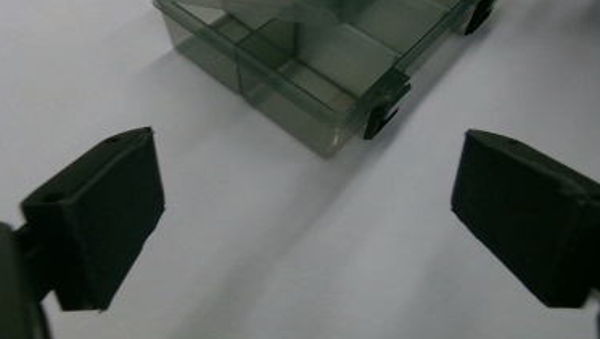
### How far is pixel column 494, row 87 from where the picture was taken? Tell me briefly.
21.9 centimeters from the camera.

### Depth estimate for pixel column 15, row 180, please. Tell me briefly.
The camera is 16.4 centimeters from pixel column 15, row 180.

### how far between pixel column 494, row 87 and pixel column 419, row 238
Tell me briefly.
Approximately 11.8 centimeters.

